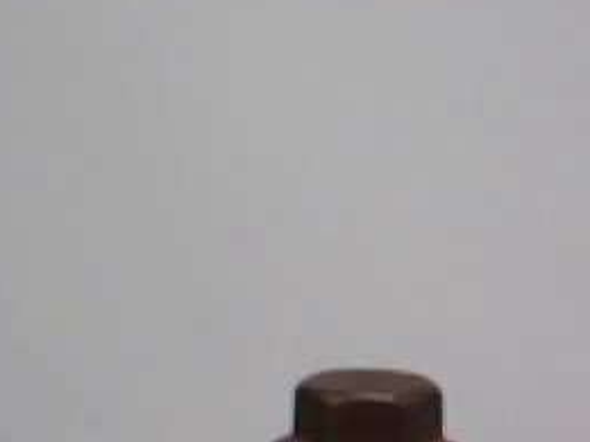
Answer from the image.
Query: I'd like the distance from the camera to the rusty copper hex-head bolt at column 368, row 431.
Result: 110 millimeters, roughly.
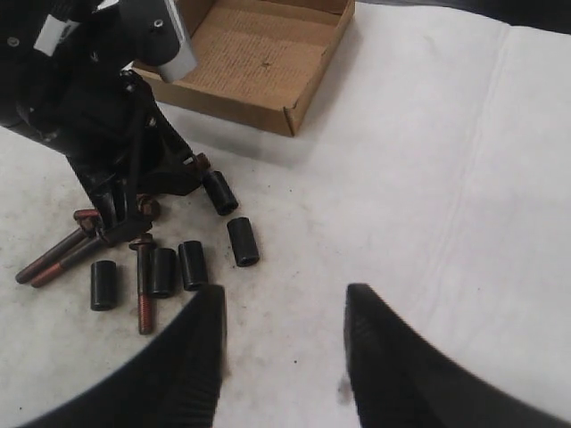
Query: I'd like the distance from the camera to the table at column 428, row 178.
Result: 331 millimeters, roughly.
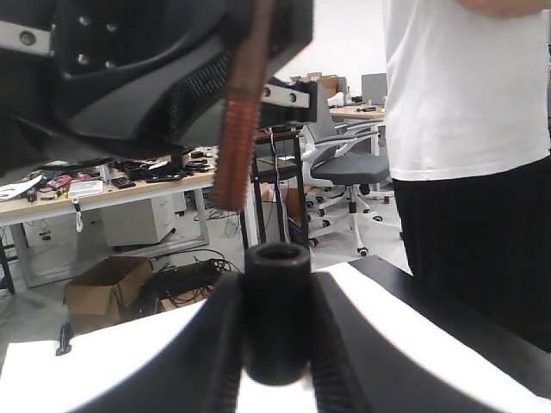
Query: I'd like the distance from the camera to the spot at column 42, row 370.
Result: 622 millimeters, roughly.
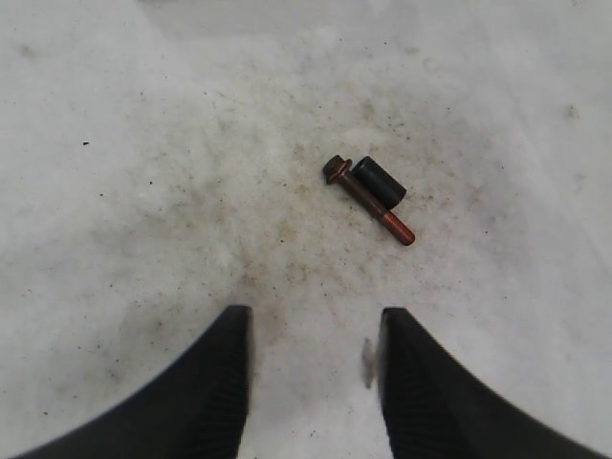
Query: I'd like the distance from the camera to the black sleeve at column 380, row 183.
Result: 289 millimeters, roughly.
